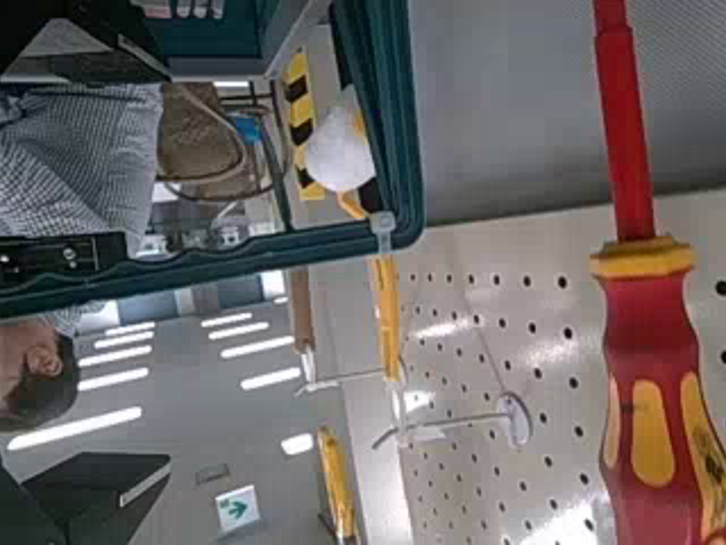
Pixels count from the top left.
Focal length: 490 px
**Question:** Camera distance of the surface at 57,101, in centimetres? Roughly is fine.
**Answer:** The camera is 105 centimetres from the surface at 57,101.

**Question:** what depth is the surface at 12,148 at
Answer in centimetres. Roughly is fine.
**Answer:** 99 centimetres or so.

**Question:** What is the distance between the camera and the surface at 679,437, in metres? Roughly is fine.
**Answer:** I'd estimate 0.12 metres.

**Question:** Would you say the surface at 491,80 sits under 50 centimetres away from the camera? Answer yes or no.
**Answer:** Yes

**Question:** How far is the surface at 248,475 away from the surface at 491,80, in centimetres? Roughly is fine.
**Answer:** Looks like 341 centimetres.

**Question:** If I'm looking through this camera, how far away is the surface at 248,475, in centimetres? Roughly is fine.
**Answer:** Roughly 330 centimetres from the viewpoint.

